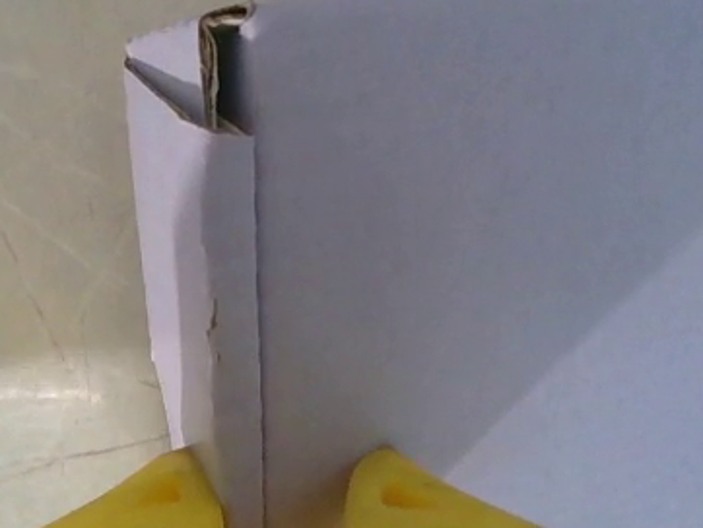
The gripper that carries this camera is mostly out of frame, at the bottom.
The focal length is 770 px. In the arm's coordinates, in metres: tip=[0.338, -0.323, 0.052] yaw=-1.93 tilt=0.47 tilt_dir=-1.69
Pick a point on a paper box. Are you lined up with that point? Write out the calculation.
Paper box: pixel (544, 235)
Spot straight below the gripper: (286, 504)
Offset right in the image ~ 0.033 m
Offset up in the image ~ 0.031 m
Image right, in the arm's axes = (cos(yaw), sin(yaw)) = (cos(-1.93), sin(-1.93)) = (-0.352, -0.936)
Image up, in the arm's axes = (-sin(yaw), cos(yaw)) = (0.936, -0.352)
Move = offset right * image right + offset up * image up = 0.033 * (-0.352, -0.936) + 0.031 * (0.936, -0.352) = (0.017, -0.042) m
Goal = tip + move = (0.338, -0.323) + (0.017, -0.042) = (0.355, -0.365) m
Distance to move = sqrt(0.017**2 + (-0.042)**2) = 0.045 m
Lined up (within 0.02 m)? 0.045 >= 0.02, so no
